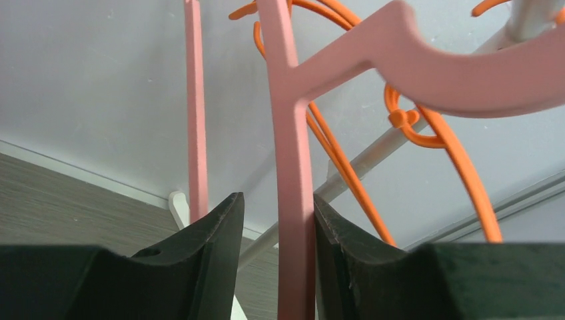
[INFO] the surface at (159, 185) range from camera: 0.56 metres
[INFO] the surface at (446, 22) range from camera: 0.36 metres
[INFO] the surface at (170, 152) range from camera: 0.50 metres
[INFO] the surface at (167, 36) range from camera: 0.37 metres
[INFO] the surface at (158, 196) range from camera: 0.57 metres
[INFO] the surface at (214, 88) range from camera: 0.42 metres
